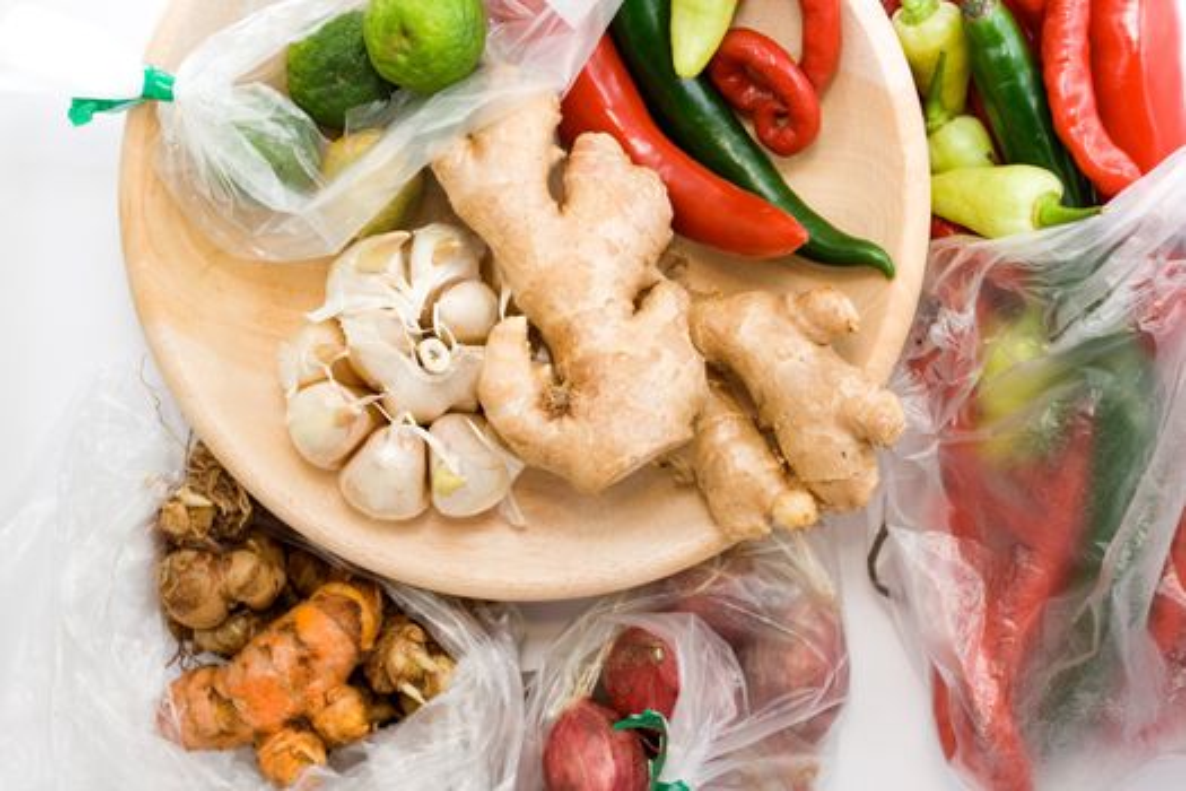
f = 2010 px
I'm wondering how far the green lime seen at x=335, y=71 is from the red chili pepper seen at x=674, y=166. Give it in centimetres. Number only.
11

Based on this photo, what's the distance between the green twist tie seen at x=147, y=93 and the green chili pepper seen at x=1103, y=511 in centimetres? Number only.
32

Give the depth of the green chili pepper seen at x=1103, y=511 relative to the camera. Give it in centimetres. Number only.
62

